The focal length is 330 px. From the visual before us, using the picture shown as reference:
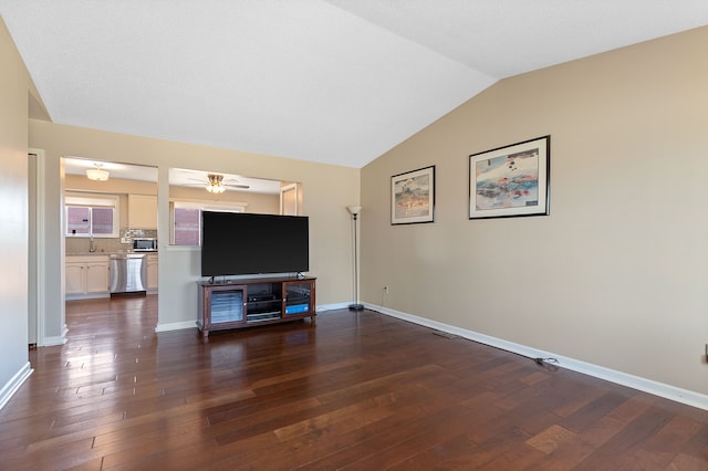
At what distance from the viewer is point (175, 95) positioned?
10.8 feet

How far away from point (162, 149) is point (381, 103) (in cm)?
275

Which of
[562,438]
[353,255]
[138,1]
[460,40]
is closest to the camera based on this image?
[562,438]

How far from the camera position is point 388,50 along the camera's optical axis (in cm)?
296

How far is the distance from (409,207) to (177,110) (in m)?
3.07

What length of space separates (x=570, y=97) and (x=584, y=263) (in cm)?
150

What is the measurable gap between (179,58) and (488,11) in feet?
8.19

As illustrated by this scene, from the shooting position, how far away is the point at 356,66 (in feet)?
10.4

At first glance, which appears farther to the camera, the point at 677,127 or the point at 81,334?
the point at 81,334

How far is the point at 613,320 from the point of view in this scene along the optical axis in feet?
8.91

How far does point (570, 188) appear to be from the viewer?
9.73ft

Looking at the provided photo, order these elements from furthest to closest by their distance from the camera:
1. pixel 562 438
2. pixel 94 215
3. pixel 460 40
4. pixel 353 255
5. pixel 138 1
pixel 94 215, pixel 353 255, pixel 460 40, pixel 138 1, pixel 562 438

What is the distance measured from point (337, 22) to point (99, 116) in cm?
275

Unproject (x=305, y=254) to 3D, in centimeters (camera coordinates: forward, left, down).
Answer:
(484, 71, 29)

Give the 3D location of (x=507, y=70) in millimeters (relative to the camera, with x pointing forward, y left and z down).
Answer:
(3277, -1527, -1649)

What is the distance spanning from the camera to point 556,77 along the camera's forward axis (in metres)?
3.07

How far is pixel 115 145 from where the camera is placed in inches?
150

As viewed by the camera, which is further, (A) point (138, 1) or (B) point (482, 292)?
(B) point (482, 292)

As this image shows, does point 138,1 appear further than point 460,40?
No

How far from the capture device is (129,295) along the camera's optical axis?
6.58 m

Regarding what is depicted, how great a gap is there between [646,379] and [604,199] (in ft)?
4.72

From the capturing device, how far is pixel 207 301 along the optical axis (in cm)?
395

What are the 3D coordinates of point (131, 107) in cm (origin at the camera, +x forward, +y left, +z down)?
(339, 230, -132)
